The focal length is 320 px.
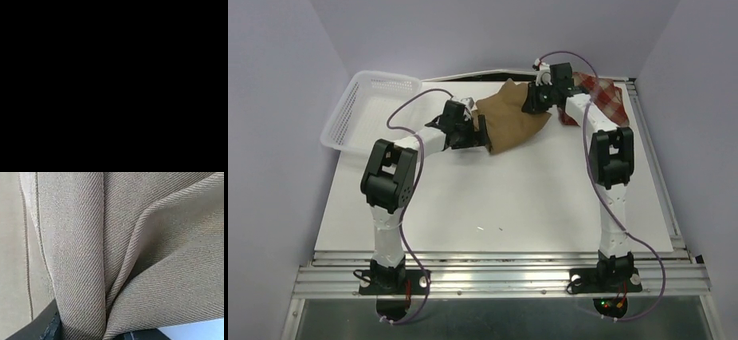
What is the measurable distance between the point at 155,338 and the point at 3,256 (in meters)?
0.162

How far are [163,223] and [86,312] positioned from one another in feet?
0.149

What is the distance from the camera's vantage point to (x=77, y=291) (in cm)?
10.6

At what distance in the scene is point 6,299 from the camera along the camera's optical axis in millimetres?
220

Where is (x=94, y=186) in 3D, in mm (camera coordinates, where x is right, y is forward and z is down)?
(-6, 115, -25)

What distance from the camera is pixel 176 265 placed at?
0.113 metres

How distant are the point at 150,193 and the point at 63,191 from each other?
0.033 meters

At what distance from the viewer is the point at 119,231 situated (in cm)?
11.9

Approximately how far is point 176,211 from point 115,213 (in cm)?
2.3

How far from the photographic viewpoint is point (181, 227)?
0.123 meters

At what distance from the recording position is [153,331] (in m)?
0.097

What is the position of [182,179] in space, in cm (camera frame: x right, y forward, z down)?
(2.7, 12.5, -3.0)

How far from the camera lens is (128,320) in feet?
0.329

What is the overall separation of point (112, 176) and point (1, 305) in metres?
0.142

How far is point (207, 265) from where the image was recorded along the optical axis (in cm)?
11.4

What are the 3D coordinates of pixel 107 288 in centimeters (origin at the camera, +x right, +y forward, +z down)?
(-0.2, 11.3, 1.2)

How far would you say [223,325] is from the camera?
20.5cm
